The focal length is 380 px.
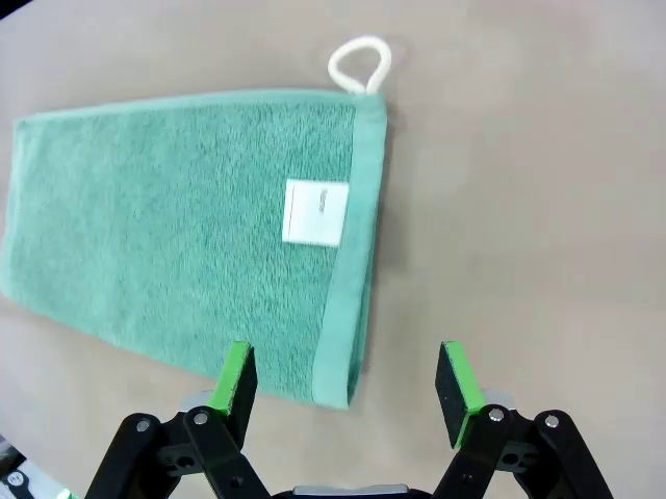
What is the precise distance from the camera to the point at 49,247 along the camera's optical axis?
0.262 metres

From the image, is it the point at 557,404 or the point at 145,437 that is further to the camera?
the point at 557,404

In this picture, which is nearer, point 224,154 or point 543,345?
point 543,345

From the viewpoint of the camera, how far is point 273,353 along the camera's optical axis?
0.731 ft

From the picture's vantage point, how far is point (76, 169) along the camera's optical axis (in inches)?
9.55

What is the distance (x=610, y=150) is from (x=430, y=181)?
10.9cm

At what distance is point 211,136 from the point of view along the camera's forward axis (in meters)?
0.213

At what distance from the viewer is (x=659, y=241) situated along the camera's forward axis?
16.4 cm

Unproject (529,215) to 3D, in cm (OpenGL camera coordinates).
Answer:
(10.3, 2.2, -18.2)

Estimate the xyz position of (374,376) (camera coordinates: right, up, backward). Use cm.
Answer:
(2.3, -7.1, -21.4)

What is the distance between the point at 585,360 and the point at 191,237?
0.831 ft

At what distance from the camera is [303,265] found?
21.2cm

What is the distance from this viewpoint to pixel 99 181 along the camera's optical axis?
0.238 metres

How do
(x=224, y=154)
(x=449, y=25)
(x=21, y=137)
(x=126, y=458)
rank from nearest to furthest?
(x=126, y=458) → (x=449, y=25) → (x=224, y=154) → (x=21, y=137)

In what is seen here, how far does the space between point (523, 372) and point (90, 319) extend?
31.5cm

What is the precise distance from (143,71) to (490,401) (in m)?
0.277

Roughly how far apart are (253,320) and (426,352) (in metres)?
0.104

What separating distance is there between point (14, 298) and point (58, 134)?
6.92 inches

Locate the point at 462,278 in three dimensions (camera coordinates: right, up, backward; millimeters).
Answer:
(69, -11, -195)

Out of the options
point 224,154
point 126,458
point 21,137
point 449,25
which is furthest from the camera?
point 21,137

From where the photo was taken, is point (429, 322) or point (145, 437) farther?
point (429, 322)

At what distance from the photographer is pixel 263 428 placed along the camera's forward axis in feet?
0.779

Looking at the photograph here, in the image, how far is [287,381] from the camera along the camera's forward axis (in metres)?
0.222
